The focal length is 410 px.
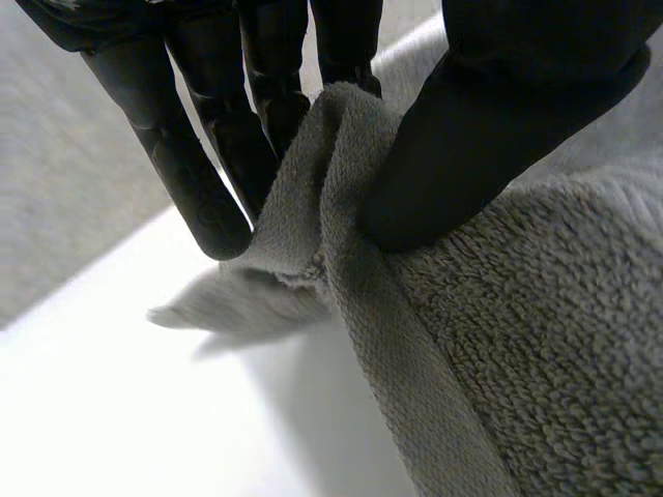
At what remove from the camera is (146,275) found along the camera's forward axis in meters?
0.43

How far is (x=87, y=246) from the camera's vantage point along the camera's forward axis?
1.852 feet

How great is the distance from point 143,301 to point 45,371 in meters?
0.11

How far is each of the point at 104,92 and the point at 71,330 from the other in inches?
12.48

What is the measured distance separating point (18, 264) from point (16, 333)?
0.09 metres

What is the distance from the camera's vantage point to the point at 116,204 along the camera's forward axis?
57.2 cm

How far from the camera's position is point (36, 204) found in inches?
20.58

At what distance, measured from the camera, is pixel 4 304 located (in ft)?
1.74

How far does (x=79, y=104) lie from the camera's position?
1.713 ft

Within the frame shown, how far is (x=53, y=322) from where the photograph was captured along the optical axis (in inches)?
18.20

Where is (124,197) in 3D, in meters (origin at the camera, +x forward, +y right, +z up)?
(0.575, -0.295, 0.078)

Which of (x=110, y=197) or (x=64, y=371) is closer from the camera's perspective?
(x=64, y=371)

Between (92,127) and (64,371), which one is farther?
(92,127)

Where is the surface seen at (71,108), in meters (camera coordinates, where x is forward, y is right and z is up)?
(0.519, -0.336, 0.185)

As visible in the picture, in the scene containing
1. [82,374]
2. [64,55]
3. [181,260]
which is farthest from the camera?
[64,55]

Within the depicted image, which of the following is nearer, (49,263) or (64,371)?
(64,371)

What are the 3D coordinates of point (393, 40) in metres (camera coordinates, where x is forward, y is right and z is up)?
(0.745, 0.112, 0.389)

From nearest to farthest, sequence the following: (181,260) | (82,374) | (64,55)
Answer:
1. (82,374)
2. (181,260)
3. (64,55)

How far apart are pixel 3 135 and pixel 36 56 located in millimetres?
104

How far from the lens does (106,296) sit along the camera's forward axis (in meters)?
0.44

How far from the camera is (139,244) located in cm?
52.9

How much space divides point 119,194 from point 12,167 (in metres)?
0.12

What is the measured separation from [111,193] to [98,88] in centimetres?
13.7
